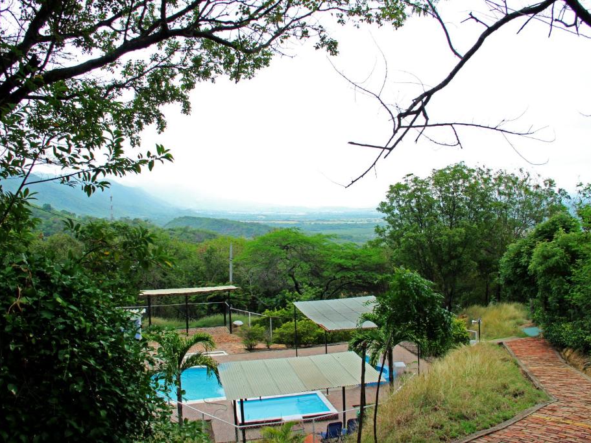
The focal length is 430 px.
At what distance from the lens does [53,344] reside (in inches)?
80.1

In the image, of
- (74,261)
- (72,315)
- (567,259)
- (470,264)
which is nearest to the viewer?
(72,315)

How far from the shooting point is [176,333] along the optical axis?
3757mm

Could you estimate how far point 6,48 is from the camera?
464 centimetres

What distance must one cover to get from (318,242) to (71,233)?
2171 cm

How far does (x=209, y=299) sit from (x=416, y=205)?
1201 cm

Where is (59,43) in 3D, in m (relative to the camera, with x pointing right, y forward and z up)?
(-2.98, 5.52, 2.26)

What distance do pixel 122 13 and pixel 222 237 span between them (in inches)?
1091

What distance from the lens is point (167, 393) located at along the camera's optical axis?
109 inches

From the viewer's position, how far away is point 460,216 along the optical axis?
63.3 feet

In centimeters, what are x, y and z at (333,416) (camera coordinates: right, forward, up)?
(79, 890, -399)

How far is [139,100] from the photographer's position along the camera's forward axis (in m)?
6.87

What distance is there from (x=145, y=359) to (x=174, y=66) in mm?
5880

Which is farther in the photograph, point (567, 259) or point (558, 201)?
point (558, 201)

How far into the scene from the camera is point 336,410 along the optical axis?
9.61 m

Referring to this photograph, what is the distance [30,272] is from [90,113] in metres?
1.20

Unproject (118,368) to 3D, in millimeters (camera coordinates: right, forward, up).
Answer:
(-948, 2334, -788)

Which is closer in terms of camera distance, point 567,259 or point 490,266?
point 567,259

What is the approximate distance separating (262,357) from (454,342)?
5614 mm

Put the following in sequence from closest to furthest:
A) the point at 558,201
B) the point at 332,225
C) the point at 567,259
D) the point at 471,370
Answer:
the point at 471,370 < the point at 567,259 < the point at 558,201 < the point at 332,225

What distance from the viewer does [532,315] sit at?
517 inches

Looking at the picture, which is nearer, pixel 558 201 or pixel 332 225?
pixel 558 201

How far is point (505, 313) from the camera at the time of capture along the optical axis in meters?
15.7
